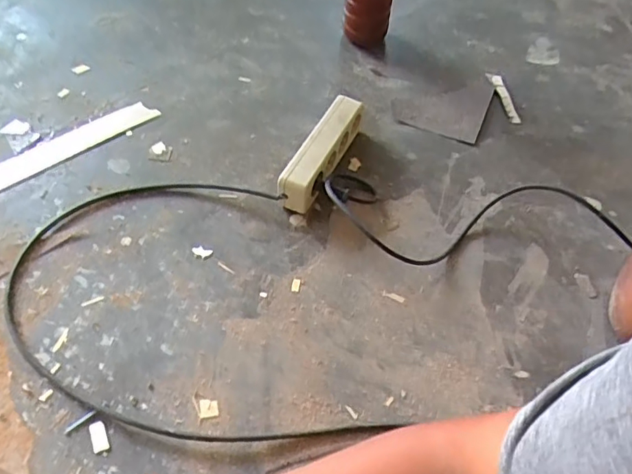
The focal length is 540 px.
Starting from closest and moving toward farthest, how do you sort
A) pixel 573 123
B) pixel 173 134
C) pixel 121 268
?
1. pixel 121 268
2. pixel 173 134
3. pixel 573 123

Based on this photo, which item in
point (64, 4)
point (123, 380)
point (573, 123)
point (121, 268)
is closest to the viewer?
point (123, 380)

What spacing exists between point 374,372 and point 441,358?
82 millimetres

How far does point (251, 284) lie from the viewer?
2.243 feet

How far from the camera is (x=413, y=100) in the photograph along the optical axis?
908 millimetres

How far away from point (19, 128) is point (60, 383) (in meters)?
0.433

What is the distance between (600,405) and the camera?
24.2 centimetres

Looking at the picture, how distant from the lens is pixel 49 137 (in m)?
0.816

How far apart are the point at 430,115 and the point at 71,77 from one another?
2.003ft

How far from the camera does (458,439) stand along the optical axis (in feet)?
1.105

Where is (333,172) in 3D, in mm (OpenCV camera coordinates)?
(26, -94, 790)

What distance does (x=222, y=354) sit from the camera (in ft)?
2.051

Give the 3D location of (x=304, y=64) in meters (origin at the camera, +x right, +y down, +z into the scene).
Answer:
(-0.021, -0.313, 0.974)

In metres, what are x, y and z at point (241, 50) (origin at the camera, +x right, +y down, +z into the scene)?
(-0.139, -0.349, 1.006)

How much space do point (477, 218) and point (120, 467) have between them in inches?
21.47

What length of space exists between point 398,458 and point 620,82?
0.932m

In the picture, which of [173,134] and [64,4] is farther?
[64,4]

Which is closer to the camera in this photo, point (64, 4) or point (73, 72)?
point (73, 72)

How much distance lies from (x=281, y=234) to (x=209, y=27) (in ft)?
1.692

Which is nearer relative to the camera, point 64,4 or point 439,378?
point 439,378

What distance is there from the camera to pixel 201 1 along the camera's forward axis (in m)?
1.097

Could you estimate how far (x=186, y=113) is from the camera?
871 mm

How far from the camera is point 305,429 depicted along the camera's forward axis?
57.9 cm
